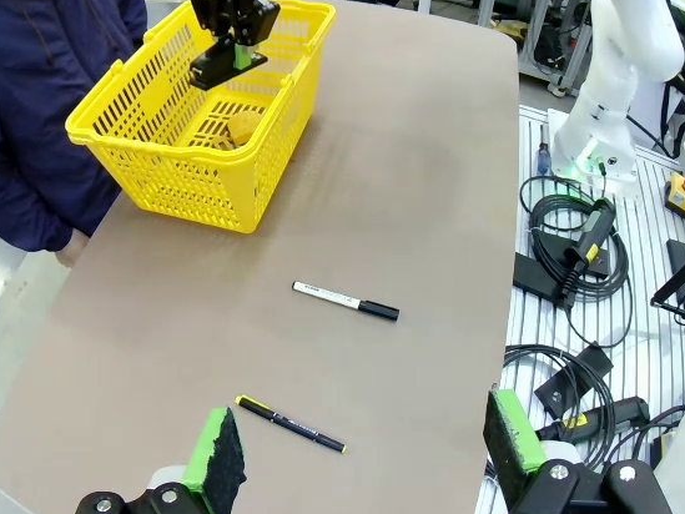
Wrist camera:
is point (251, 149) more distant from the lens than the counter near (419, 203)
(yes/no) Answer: No
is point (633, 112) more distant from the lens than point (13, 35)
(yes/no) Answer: Yes
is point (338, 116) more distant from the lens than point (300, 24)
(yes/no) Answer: Yes
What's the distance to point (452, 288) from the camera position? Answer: 57.3 centimeters
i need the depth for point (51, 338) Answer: 51.2 centimeters
